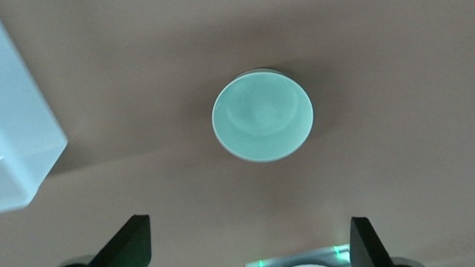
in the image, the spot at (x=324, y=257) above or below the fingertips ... below
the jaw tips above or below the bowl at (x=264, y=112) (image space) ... below
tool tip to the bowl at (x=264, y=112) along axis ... 29 cm
